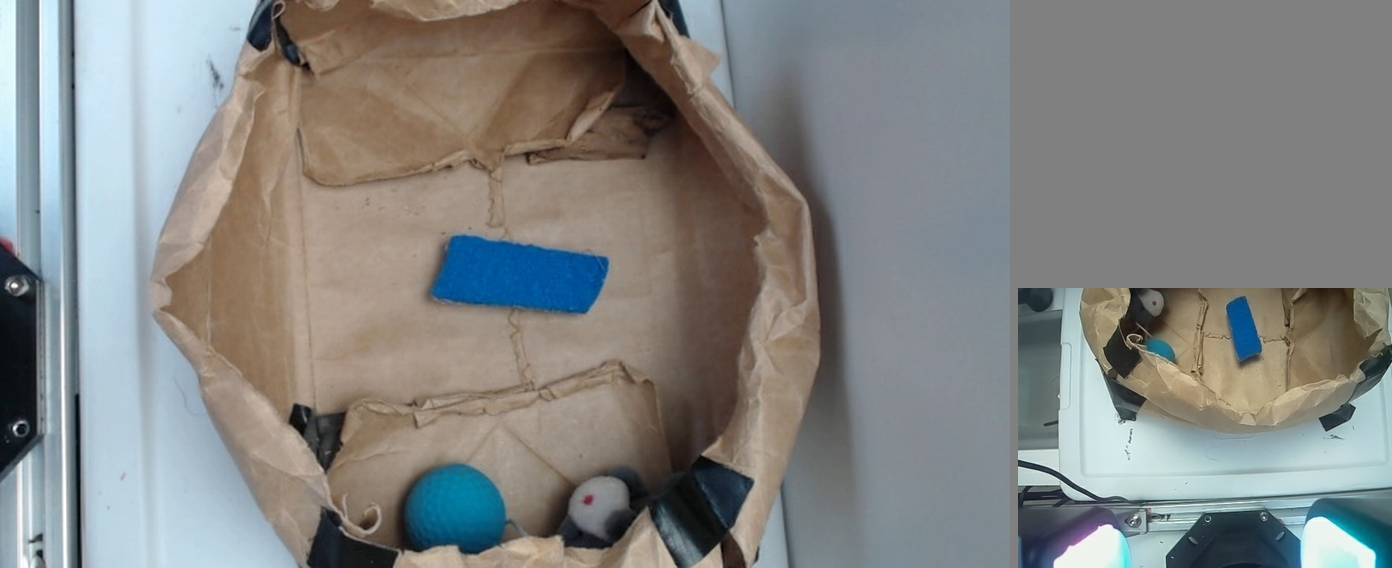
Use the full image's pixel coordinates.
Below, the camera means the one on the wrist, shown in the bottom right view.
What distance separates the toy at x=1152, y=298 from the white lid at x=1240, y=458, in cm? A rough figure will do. ~20 centimeters
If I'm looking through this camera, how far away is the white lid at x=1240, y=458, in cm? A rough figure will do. ~28 centimeters
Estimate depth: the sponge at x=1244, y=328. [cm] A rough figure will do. ~28 centimeters
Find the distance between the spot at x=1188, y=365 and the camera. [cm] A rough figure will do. ~29 centimeters
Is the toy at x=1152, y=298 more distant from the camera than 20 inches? no
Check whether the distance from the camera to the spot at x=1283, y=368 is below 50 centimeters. yes
